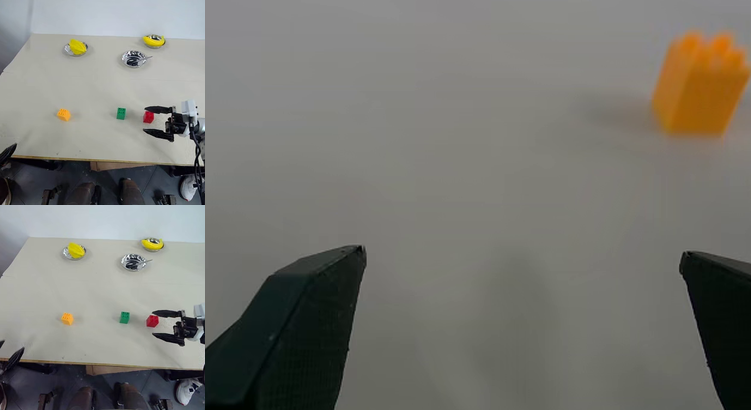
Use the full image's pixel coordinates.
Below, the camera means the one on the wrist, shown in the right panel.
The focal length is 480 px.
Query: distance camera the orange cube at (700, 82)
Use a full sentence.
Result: In this image, the depth of the orange cube at (700, 82) is roughly 22 cm.
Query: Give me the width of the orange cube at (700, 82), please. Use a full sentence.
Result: To grasp the orange cube at (700, 82), the gripper must open about 4 cm.
